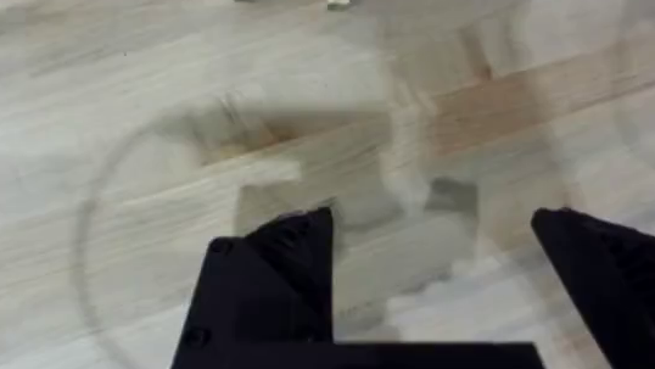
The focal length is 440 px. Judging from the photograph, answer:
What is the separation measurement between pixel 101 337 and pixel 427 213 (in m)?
0.260

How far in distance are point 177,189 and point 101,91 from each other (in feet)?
0.278

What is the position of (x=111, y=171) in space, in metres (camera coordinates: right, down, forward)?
(-0.153, -0.009, 0.316)

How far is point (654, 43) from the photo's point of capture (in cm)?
37.4

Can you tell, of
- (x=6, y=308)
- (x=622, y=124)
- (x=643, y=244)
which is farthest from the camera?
(x=622, y=124)

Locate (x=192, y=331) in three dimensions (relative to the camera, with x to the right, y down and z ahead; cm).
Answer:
(-3.9, 4.3, 12.9)

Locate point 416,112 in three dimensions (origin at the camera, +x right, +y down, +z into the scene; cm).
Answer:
(7.0, -5.6, 34.7)

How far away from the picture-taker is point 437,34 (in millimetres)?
346

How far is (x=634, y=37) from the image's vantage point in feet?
1.217

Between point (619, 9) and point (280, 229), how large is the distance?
365mm

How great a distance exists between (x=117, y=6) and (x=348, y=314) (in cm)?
28.1

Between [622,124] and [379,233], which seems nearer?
[379,233]

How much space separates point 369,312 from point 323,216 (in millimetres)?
188

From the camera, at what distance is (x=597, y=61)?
0.367m

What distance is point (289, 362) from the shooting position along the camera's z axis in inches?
4.36

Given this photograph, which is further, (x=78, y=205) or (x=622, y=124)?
(x=622, y=124)

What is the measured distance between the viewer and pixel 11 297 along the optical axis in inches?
12.23

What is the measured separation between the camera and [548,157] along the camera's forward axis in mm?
365

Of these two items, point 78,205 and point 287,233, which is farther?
point 78,205

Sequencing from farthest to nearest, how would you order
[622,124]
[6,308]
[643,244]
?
[622,124]
[6,308]
[643,244]

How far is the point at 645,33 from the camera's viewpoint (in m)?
0.372

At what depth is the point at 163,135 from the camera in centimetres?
32.0

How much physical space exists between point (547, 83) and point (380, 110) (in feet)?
0.469
